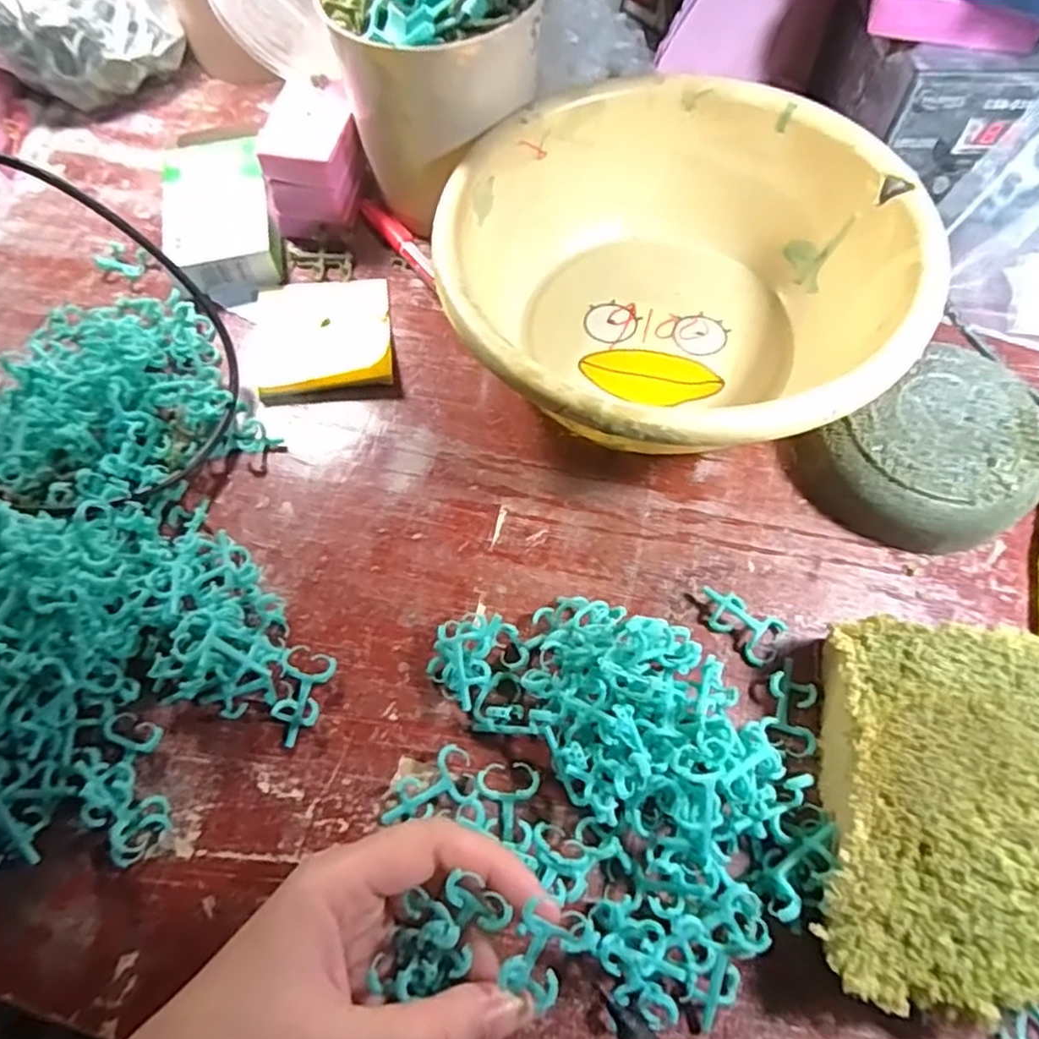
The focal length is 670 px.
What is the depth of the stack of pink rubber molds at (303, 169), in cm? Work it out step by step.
Edge pixels: (293, 80), (332, 237)
Actual size ≈ 9.8 cm
Apparent size = √((332 - 293)² + (237 - 80)²) = 162 px
Distance from the camera = focal length × actual size / apparent size = 670 × 9.8 / 162 = 40.5 cm
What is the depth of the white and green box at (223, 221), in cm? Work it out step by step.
Edge pixels: (223, 139), (223, 307)
Actual size ≈ 10.2 cm
Apparent size = 307 - 139 = 168 px
Distance from the camera = focal length × actual size / apparent size = 670 × 10.2 / 168 = 40.7 cm
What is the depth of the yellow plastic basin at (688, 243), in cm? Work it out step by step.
Edge pixels: (433, 265), (949, 265)
Actual size ≈ 26.3 cm
Apparent size = 949 - 433 = 516 px
Distance from the camera = focal length × actual size / apparent size = 670 × 26.3 / 516 = 34.1 cm
